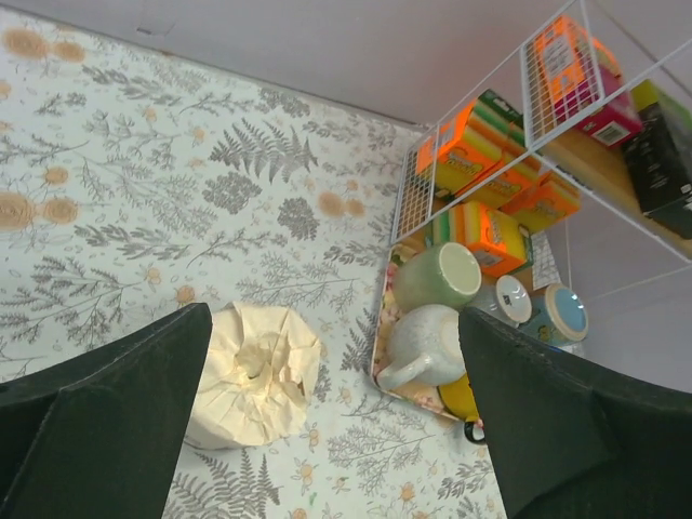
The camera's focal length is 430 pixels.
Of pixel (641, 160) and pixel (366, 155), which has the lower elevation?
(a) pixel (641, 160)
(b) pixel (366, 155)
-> (b)
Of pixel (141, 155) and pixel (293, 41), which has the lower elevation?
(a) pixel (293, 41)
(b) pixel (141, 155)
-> (b)
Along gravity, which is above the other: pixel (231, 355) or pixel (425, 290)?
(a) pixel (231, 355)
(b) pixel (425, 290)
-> (a)
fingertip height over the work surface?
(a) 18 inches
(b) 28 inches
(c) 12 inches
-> (c)
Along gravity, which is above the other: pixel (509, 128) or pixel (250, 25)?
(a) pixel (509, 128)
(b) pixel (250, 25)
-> (a)
